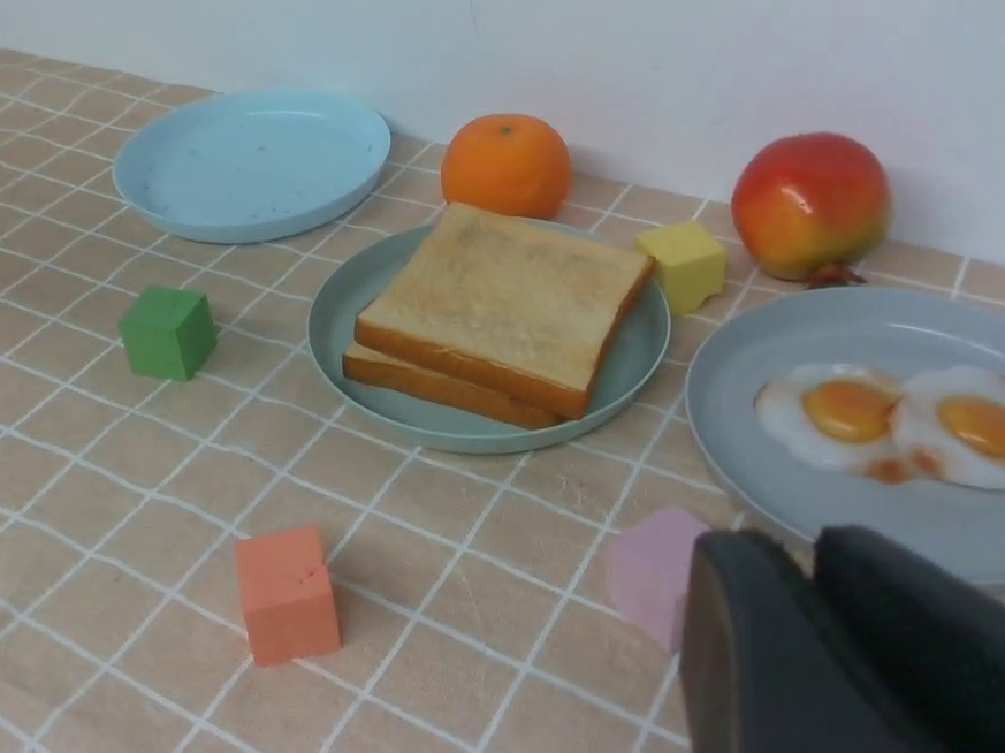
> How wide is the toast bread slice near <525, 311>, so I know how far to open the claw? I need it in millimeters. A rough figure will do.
110
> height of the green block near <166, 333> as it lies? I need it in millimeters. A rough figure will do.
33
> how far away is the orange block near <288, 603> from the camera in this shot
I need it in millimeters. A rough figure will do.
393
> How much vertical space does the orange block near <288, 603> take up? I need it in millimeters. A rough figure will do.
35
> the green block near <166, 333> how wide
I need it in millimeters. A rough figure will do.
53
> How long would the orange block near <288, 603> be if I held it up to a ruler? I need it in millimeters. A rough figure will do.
49
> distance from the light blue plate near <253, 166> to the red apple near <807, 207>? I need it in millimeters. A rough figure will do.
362
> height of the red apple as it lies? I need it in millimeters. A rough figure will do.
73
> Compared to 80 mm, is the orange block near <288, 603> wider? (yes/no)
No
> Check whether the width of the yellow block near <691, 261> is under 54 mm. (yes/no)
Yes
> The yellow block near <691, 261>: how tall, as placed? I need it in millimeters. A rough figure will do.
35
